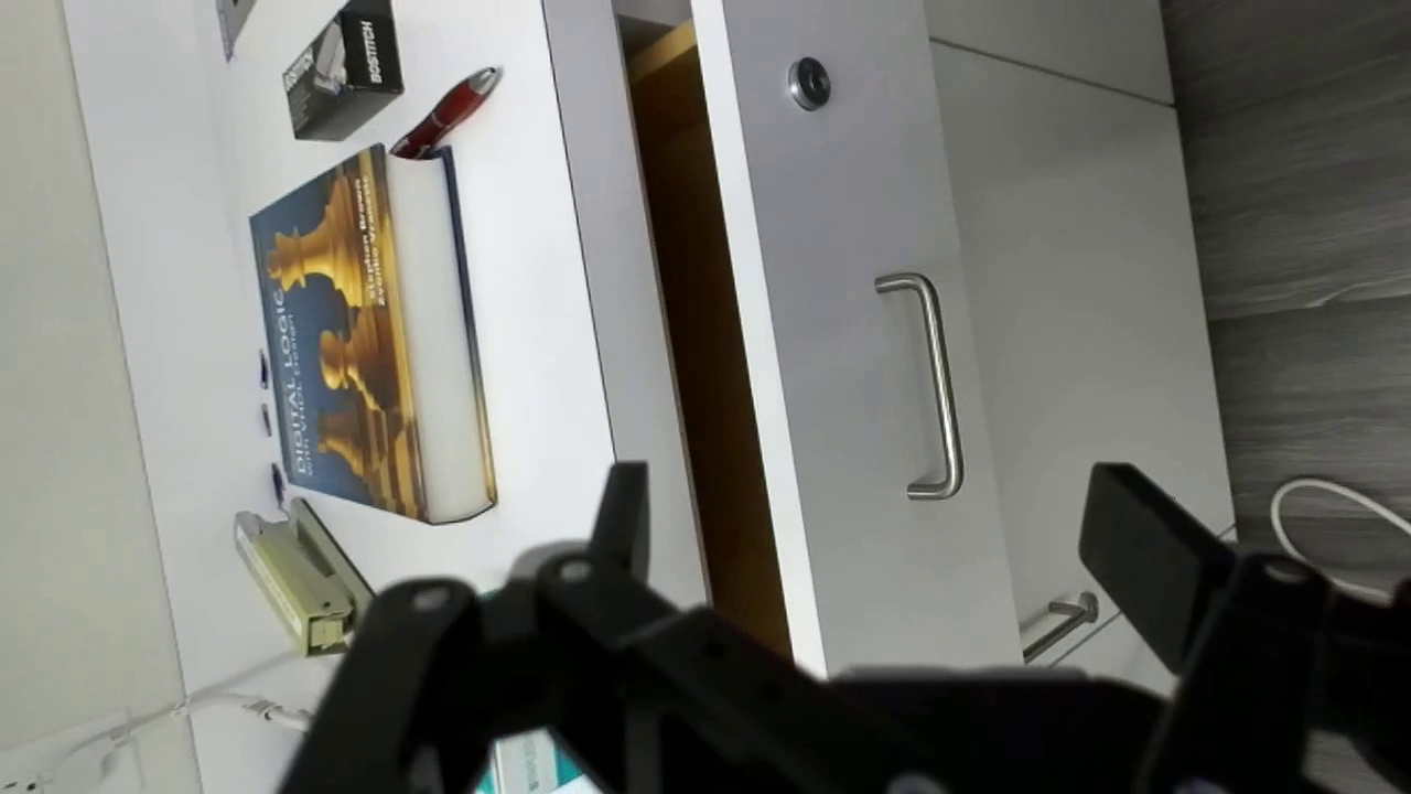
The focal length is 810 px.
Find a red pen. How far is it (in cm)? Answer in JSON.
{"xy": [472, 89], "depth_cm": 38.1}
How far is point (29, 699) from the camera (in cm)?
66.2
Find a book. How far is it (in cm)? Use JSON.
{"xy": [359, 249], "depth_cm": 42.9}
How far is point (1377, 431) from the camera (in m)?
0.845
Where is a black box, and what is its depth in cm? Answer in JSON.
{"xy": [345, 73], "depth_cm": 44.2}
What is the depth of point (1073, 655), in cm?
55.0
